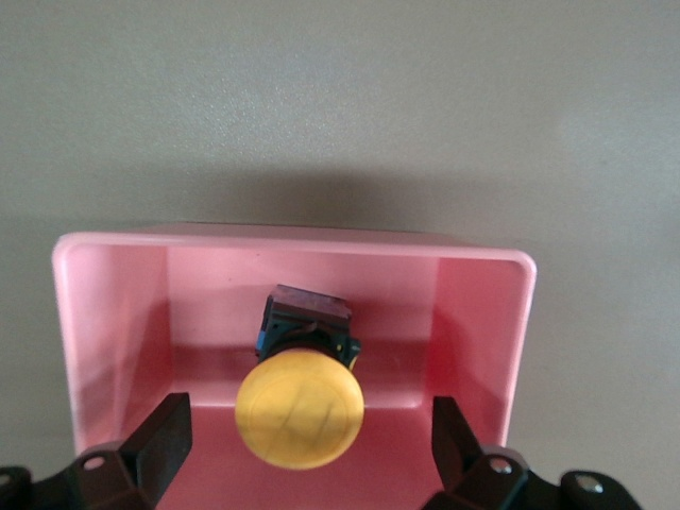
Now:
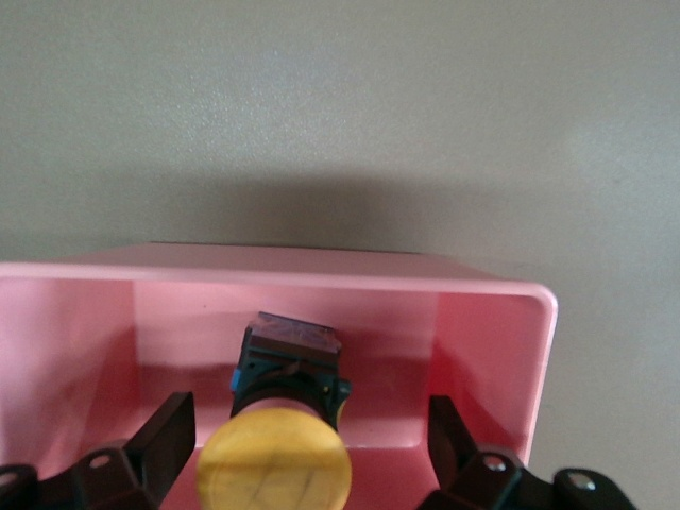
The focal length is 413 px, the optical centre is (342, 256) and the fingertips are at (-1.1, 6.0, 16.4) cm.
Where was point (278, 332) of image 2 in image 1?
[296, 300]
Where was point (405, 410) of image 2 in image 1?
[407, 376]
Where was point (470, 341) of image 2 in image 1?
[464, 306]
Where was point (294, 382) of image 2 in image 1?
[313, 338]
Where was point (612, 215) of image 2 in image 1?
[600, 193]
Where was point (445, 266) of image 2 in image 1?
[444, 238]
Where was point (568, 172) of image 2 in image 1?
[560, 155]
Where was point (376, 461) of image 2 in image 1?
[382, 418]
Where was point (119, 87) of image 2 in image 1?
[160, 91]
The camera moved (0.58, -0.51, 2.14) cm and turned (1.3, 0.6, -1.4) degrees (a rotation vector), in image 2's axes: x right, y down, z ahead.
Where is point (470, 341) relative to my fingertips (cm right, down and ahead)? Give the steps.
Same point in image 1: (464, 306)
Lens distortion: small
With the camera's turn undone = (464, 306) rotated by (-1.3, -0.6, 1.4) degrees = (458, 318)
Parallax in y = 318 - 341 = -23 px
Pixels from centre = 318 - 256 = 62 px
Depth = (focal length × move down - pixels from centre × move ahead) / parallax = (413 × (-0.51) - 62 × 2.14) / (-23) = (-210.63 - 132.68) / (-23) = -343.31 / (-23) = 14.9 cm
Right of the camera = (x - centre x) × depth / focal length = (470 - 342) × 14.9 / 413 = 4.6 cm
Down from the camera = (y - centre y) × depth / focal length = (341 - 256) × 14.9 / 413 = 3.1 cm
From the fingertips = (right, down, depth) - fingertips = (4.6, 3.1, 14.9) - (-1.1, 6.0, 16.4) = (5.7, -2.9, -1.5) cm
Between the fingers? no
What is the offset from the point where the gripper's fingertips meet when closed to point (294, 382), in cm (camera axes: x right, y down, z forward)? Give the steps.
Same point in image 1: (313, 338)
Lens distortion: small
With the camera's turn undone = (313, 338) rotated by (-1.3, -0.6, 1.4) degrees = (306, 347)
Parallax in y = 347 - 382 = -35 px
Pixels from centre = 347 - 256 = 91 px
Depth = (focal length × move down - pixels from centre × move ahead) / parallax = (413 × (-0.51) - 91 × 2.14) / (-35) = (-210.63 - 194.74) / (-35) = -405.37 / (-35) = 11.6 cm
Right of the camera = (x - centre x) × depth / focal length = (294 - 342) × 11.6 / 413 = -1.3 cm
Down from the camera = (y - centre y) × depth / focal length = (382 - 256) × 11.6 / 413 = 3.5 cm
From the fingertips = (right, down, depth) - fingertips = (-1.3, 3.5, 11.6) - (-1.1, 6.0, 16.4) = (-0.2, -2.5, -4.8) cm
Between the fingers? no
